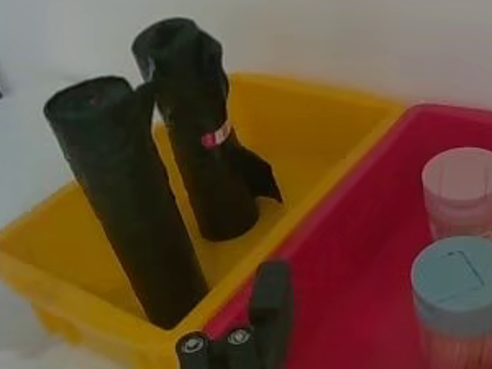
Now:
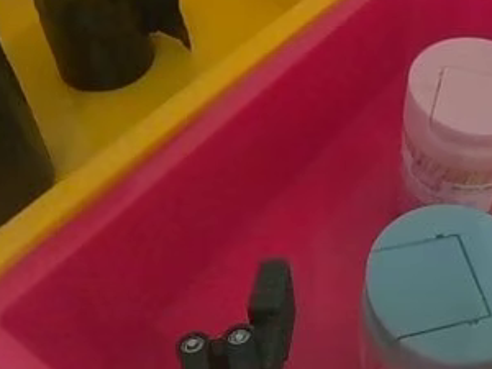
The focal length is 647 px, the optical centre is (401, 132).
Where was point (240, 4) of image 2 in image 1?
[309, 166]
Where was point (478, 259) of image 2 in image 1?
[474, 260]
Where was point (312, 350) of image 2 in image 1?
[396, 367]
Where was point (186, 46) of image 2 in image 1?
[278, 201]
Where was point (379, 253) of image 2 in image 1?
[418, 267]
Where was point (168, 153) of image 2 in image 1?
[288, 247]
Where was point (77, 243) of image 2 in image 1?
[249, 300]
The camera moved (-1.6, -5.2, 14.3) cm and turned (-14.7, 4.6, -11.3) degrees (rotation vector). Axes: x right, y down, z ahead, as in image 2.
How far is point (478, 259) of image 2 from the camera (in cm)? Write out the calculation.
Same point in image 1: (474, 260)
Lens distortion: small
Corrected for the turn = (474, 260) rotated by (14.7, -4.6, 11.3) degrees = (411, 100)
Parallax in y = 100 − 259 = -159 px
Pixels from centre = 100 − 132 = -32 px
Depth = (focal length × move down − pixels from centre × move ahead) / parallax = (647 × (-5.2) − (-32) × 14.3) / (-159) = (-3364.4 − (-457.6)) / (-159) = -2906.8 / (-159) = 18.3 cm
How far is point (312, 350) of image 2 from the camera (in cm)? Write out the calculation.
Same point in image 1: (396, 367)
Lens distortion: small
Corrected for the turn = (396, 367) rotated by (14.7, -4.6, 11.3) degrees = (318, 183)
Parallax in y = 183 − 350 = -167 px
Pixels from centre = 183 − 132 = 51 px
Depth = (focal length × move down − pixels from centre × move ahead) / parallax = (647 × (-5.2) − 51 × 14.3) / (-167) = (-3364.4 − 729.3) / (-167) = -4093.7 / (-167) = 24.5 cm
